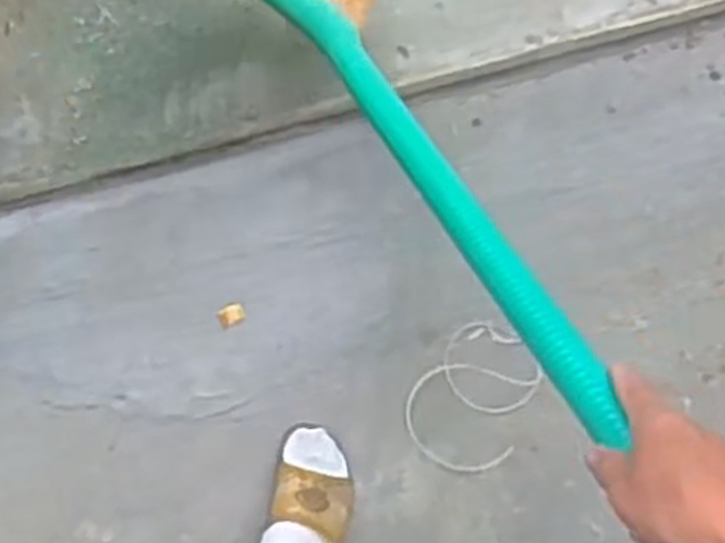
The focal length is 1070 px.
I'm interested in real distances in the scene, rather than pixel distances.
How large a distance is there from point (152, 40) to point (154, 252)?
240mm

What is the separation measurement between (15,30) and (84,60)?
8.6 cm

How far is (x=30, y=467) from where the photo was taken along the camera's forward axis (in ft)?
3.843

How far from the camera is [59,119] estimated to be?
1164 mm

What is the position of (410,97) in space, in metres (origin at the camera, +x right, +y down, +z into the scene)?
(0.053, -0.195, 1.202)

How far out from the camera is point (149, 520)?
3.899 ft

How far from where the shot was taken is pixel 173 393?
1.183 m

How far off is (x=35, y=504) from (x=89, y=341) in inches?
7.46

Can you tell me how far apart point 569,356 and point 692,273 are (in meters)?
0.658

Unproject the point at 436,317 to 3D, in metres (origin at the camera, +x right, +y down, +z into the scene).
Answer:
(0.079, 0.049, 1.222)

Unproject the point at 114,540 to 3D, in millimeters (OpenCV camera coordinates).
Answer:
(-273, 295, 1181)

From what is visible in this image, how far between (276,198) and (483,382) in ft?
1.008

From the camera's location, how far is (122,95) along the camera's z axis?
3.860 ft

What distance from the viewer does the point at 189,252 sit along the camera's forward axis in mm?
1179

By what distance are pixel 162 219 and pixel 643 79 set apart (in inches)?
21.89

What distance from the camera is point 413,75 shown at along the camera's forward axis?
3.949ft

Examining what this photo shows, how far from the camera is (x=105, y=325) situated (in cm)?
116.8

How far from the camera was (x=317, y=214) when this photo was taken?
47.25 inches
